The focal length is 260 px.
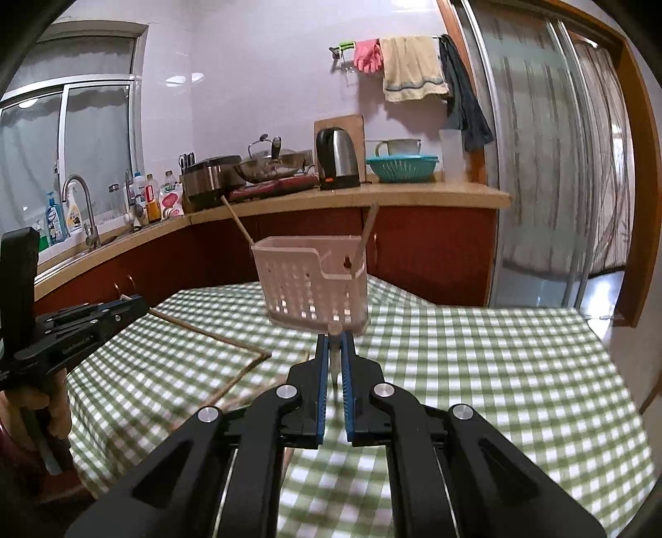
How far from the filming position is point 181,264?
2.951 feet

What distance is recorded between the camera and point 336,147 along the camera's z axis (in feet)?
2.553

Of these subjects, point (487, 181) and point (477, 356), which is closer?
point (477, 356)

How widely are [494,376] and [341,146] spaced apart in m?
0.800

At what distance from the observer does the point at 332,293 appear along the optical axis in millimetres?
369

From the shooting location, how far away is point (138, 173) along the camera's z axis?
111.3 cm

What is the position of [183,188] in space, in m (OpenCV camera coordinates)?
(-0.773, -0.466, 1.091)

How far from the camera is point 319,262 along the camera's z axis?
35.2cm

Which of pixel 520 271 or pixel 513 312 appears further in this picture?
pixel 520 271

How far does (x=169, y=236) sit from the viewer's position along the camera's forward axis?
0.837 metres

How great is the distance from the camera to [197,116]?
4.350ft

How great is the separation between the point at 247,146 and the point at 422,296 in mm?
1280

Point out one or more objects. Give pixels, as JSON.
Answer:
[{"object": "bright window", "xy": [65, 137]}]

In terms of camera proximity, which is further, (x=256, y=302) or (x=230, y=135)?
(x=230, y=135)

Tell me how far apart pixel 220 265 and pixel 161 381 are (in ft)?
2.344

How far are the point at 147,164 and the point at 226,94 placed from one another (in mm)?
658

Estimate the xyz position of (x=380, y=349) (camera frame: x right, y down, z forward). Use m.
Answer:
(0.069, 0.103, 0.357)

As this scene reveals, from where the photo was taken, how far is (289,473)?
0.190 metres
